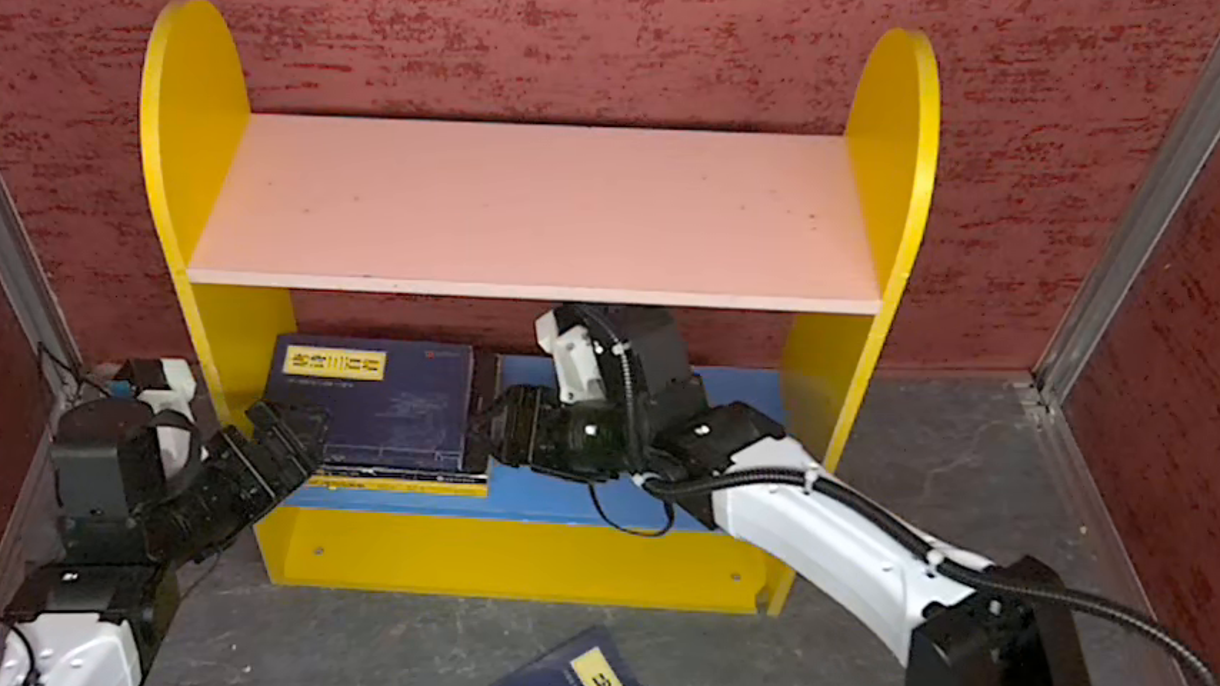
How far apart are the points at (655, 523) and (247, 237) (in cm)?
37.7
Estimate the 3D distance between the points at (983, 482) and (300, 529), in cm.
75.2
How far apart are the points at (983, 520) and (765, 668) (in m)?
0.318
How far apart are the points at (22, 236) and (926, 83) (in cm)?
92.8
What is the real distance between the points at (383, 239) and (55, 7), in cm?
44.0
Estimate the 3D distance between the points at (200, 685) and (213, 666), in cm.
2.1
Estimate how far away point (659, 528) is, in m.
0.807
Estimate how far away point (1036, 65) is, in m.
0.985
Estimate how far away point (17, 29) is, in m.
0.956
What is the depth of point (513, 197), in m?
0.799
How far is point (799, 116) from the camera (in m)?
1.019
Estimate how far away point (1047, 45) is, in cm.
96.9
